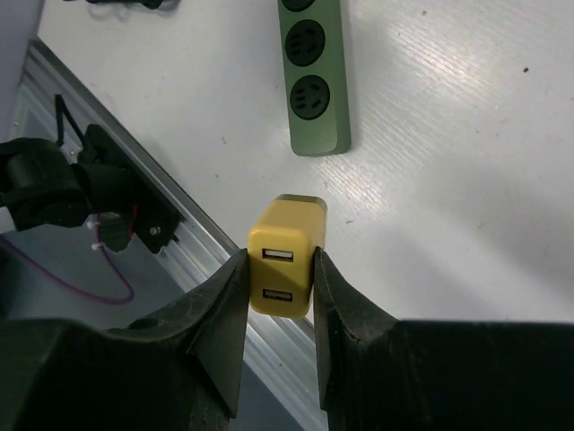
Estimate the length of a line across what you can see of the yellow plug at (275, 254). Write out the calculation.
Real span ≈ 2.4 cm
Edges: (248, 252), (312, 258)
Span in the image = √((312 - 248)² + (258 - 252)²) = 64 px
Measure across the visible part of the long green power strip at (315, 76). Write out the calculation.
Real span ≈ 5.2 cm
Edges: (285, 79), (345, 74)
Span in the image = √((345 - 285)² + (79 - 74)²) = 60 px
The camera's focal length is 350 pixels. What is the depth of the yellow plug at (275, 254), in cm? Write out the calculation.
Depth = focal length · real span / span in the image = 350 · 2.4 / 64 = 13.1 cm
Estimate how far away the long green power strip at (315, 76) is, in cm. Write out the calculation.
Depth = focal length · real span / span in the image = 350 · 5.2 / 60 = 30.3 cm
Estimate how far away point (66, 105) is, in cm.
51.4
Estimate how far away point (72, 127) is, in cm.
50.9
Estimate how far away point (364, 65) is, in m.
0.300
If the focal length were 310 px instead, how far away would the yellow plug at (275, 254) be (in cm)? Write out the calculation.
Depth = focal length · real span / span in the image = 310 · 2.4 / 64 = 11.6 cm
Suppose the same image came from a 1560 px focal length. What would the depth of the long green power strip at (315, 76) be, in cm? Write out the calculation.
Depth = focal length · real span / span in the image = 1560 · 5.2 / 60 = 135.2 cm
